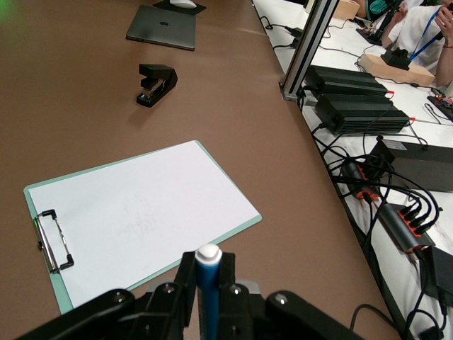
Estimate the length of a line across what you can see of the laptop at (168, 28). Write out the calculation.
Real size: about 20.8 cm
Edges: (132, 21), (194, 33)
Apparent size = sqrt((194 - 132)^2 + (33 - 21)^2) = 63 px
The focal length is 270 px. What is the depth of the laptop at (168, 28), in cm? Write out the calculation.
Depth = focal length * real size / apparent size = 270 * 20.8 / 63 = 89.1 cm
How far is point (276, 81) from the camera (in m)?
0.861
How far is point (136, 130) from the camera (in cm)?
55.6
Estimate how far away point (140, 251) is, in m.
0.382
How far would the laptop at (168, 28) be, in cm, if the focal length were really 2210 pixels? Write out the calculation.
Depth = focal length * real size / apparent size = 2210 * 20.8 / 63 = 729.7 cm
